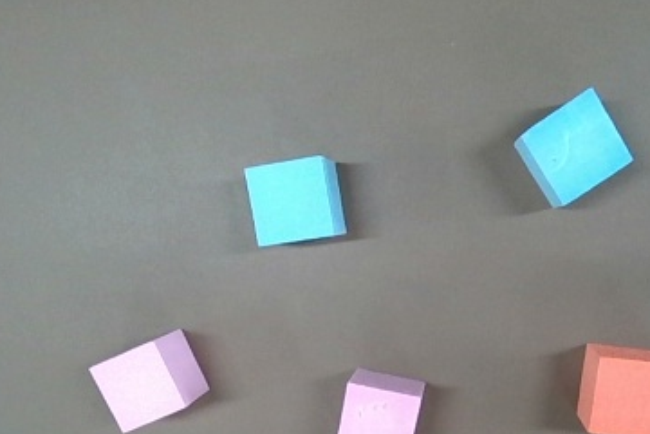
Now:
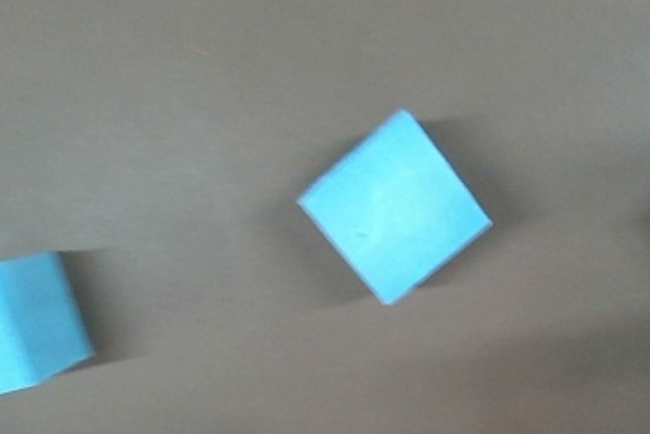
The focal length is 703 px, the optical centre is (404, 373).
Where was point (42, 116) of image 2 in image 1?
[345, 75]
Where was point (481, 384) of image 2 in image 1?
[602, 278]
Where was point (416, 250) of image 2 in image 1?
[586, 172]
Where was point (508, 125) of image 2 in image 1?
[640, 109]
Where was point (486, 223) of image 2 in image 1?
[631, 160]
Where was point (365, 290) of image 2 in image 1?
[541, 202]
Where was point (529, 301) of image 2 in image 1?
[641, 225]
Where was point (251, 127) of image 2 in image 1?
[478, 95]
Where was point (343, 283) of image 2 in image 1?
[521, 201]
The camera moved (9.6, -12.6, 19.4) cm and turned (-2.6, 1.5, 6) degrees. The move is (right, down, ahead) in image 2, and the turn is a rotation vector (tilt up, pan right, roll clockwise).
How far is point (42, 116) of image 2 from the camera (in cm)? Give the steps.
Match in image 1: (345, 75)
Lens distortion: small
Without the rotation = (345, 75) rotated by (2.6, -1.5, -6) degrees = (292, 45)
Disparity in x = 292 − 42 = 250 px
Pixels from centre = 292 − 404 = -112 px
Depth = (focal length × move right − pixels from centre × move ahead) ÷ disparity = (703 × 9.6 − (-112) × 19.4) ÷ 250 = (6748.8 − (-2172.8)) ÷ 250 = 8921.6 ÷ 250 = 35.7 cm
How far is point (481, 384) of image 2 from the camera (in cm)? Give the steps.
Match in image 1: (602, 278)
Lens distortion: small
Without the rotation = (602, 278) rotated by (2.6, -1.5, -6) degrees = (571, 227)
Disparity in y = 227 − 384 = -157 px
Pixels from centre = 227 − 373 = -146 px
Depth = (focal length × move down − pixels from centre × move ahead) ÷ disparity = (703 × (-12.6) − (-146) × 19.4) ÷ (-157) = (-8857.8 − (-2832.4)) ÷ (-157) = -6025.4 ÷ (-157) = 38.4 cm
